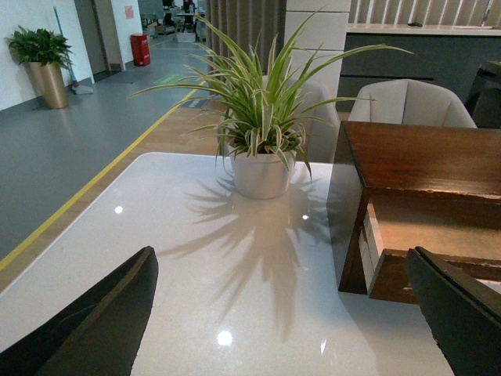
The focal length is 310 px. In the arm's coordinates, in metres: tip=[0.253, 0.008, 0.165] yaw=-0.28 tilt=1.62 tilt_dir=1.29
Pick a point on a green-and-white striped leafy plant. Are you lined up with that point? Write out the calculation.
Green-and-white striped leafy plant: at (264, 117)
Going straight down, the gripper lands: below the picture
Error right in the picture ≈ 0.017 m
Error up in the picture ≈ 0.403 m
Picture right, in the arm's axes = (cos(yaw), sin(yaw)) = (cos(-0.28), sin(-0.28)) = (0.961, -0.276)
Picture up, in the arm's axes = (-sin(yaw), cos(yaw)) = (0.276, 0.961)
Move = error right × picture right + error up × picture up = 0.017 × (0.961, -0.276) + 0.403 × (0.276, 0.961) = (0.128, 0.383) m
Target = tip + move = (0.253, 0.008) + (0.128, 0.383) = (0.381, 0.391) m
Distance to move = √(0.128² + 0.383²) = 0.404 m
Lined up (within 0.02 m)? 0.404 ≥ 0.02, so no
